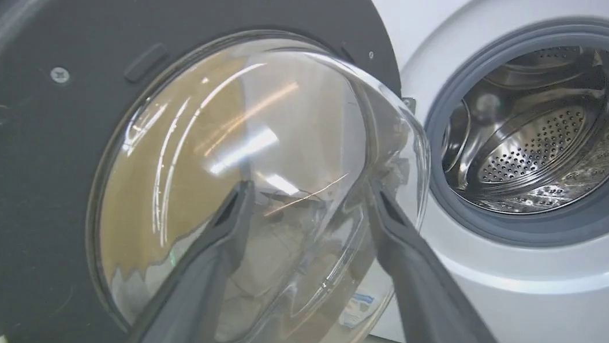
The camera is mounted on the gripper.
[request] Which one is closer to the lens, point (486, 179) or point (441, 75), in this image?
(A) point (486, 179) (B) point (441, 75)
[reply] B
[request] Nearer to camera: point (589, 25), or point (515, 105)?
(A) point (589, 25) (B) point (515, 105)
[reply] A
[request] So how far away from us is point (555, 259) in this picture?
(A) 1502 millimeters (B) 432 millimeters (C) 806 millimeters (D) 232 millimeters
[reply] B
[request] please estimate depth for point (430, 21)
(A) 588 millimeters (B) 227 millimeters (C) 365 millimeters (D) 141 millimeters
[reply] C
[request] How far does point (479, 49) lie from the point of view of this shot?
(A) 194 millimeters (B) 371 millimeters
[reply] B
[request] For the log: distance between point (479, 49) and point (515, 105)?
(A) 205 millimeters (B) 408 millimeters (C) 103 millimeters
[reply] B
